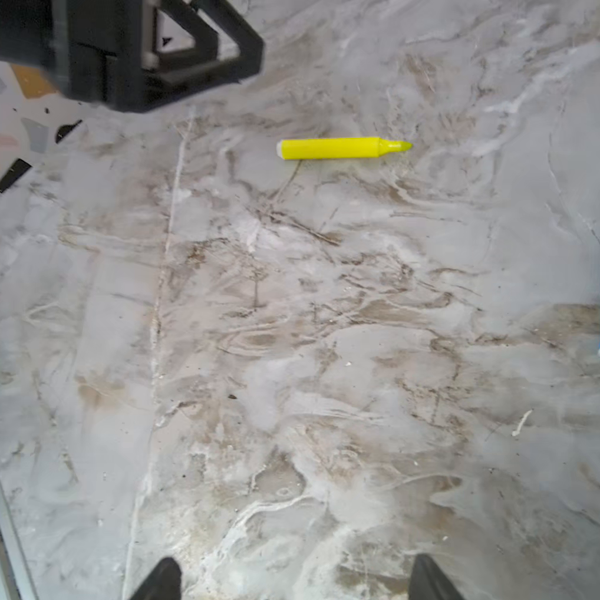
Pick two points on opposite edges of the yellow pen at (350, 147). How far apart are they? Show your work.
Real size ~ 12.2 cm
Endpoints: (277, 150), (411, 146)
Size in pixels = sqrt((411 - 277)**2 + (150 - 146)**2) = 134 px
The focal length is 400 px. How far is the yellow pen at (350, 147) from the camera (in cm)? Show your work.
Depth = focal length * real size / size in pixels = 400 * 12.2 / 134 = 36.4 cm
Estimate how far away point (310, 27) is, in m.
0.460
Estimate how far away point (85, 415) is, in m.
0.333
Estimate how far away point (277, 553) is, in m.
0.244
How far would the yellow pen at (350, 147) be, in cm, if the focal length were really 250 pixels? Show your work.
Depth = focal length * real size / size in pixels = 250 * 12.2 / 134 = 22.8 cm
